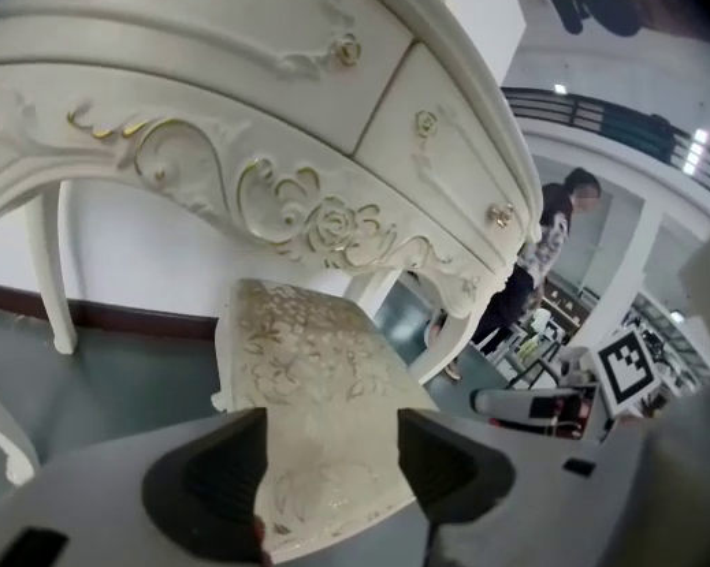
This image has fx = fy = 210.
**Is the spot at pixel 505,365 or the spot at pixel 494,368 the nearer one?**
the spot at pixel 494,368

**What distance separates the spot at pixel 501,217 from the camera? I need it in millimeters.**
232 mm

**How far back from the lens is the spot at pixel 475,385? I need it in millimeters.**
1351 mm

